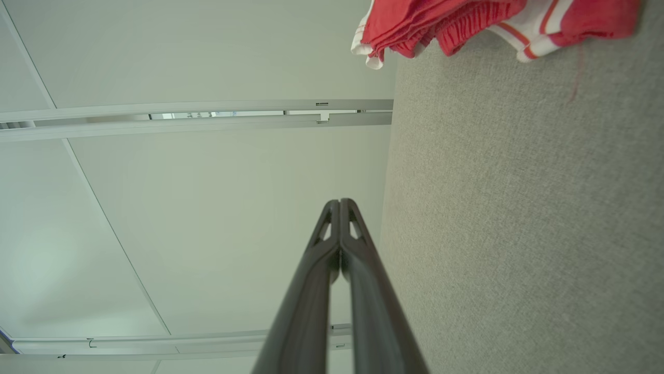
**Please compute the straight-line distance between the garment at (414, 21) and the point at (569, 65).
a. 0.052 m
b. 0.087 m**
b

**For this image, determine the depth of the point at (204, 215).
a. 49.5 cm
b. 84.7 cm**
b

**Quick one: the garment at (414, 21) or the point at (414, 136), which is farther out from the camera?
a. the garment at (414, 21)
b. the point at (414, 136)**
b

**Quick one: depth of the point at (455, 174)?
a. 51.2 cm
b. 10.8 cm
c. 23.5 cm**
c

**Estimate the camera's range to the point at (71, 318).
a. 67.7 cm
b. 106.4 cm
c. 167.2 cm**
b

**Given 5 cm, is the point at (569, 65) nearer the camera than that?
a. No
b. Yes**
a

